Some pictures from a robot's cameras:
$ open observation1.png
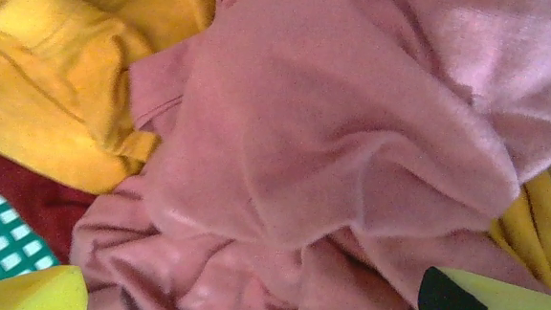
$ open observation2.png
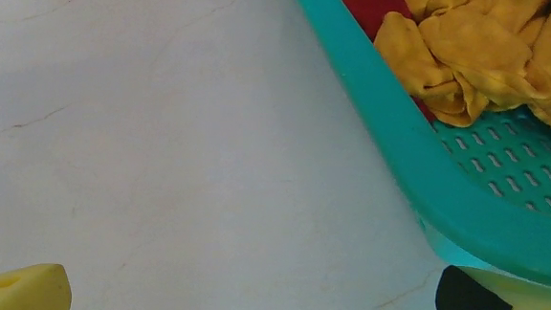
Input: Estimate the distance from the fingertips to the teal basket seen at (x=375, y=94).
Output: 8.5cm.
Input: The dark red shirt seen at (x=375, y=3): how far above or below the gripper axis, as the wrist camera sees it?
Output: 5.1cm up.
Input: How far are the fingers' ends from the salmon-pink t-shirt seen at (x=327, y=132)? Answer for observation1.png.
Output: 5.0cm.
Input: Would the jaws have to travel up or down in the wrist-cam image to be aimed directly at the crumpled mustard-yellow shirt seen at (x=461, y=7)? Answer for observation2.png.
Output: Up.
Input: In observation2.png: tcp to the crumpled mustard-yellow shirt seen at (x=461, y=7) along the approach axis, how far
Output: 14.9cm.
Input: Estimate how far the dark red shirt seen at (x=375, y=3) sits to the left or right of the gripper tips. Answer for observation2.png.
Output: 7.2cm right.
